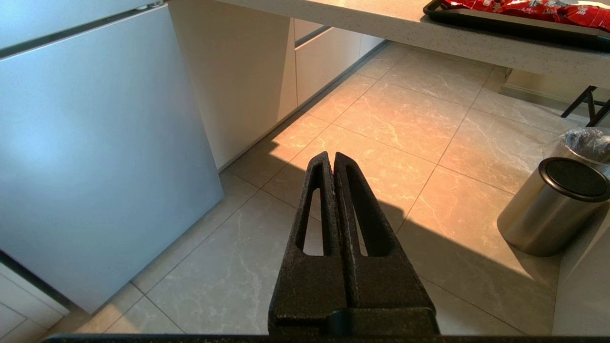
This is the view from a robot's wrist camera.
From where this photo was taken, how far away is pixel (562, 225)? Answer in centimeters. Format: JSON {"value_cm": 106.3}
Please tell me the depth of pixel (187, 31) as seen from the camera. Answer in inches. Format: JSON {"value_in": 38.6}
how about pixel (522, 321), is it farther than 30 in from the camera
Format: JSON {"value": true}
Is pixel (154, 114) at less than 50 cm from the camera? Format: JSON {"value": false}
